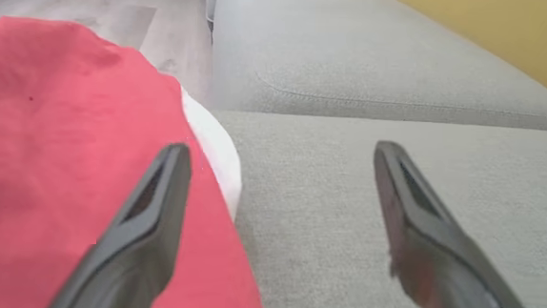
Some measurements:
Next: point 192,304 or point 507,94, which is closer to the camera?

Point 192,304.

Estimate how far point 10,239 lies from point 297,165 in the physical scene.

23.6 cm.

what is distance between point 178,61 and point 192,304

152.3 cm.

From the camera's point of view, is point 178,61 or point 297,165 farther away?

Point 178,61.

Looking at this photo, what's the depth of point 10,239?

14.7 cm.

